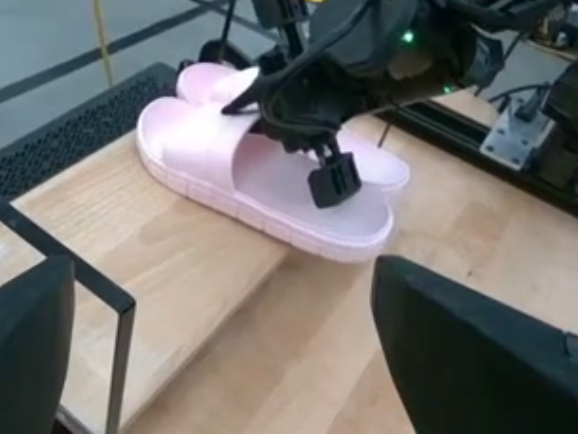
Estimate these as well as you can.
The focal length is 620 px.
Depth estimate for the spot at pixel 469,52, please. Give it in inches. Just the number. 16.6
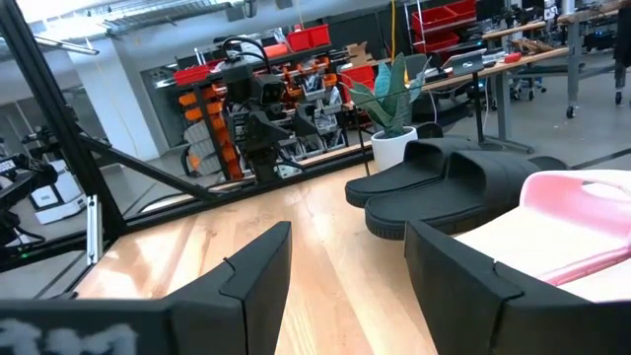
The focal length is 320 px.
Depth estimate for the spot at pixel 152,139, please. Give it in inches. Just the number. 194.1
